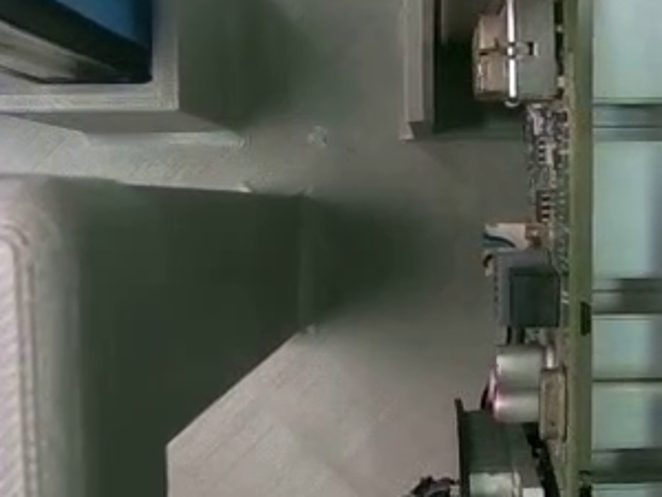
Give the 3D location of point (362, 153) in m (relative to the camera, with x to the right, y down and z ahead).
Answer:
(0.007, -0.021, 0.193)

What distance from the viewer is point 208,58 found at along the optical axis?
0.565 feet

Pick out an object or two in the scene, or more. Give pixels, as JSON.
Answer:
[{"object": "gpu", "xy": [561, 230]}]

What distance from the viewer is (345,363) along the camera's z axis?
0.20 metres

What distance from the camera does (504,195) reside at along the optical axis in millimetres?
190

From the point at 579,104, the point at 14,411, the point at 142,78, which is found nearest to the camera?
the point at 14,411

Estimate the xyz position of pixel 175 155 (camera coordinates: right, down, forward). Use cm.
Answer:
(-3.3, -2.0, 19.8)

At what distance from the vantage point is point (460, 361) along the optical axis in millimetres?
193

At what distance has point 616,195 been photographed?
191 millimetres

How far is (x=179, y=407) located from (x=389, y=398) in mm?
123

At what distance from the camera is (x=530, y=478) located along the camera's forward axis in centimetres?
12.1

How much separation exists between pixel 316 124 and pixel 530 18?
86 millimetres

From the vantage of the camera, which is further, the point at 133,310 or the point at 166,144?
the point at 166,144

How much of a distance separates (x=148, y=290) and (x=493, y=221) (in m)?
0.13

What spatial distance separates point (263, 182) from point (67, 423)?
0.465 ft

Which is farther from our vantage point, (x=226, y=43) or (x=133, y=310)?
(x=226, y=43)

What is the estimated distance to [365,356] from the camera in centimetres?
19.6

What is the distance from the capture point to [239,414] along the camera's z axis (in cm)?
20.1
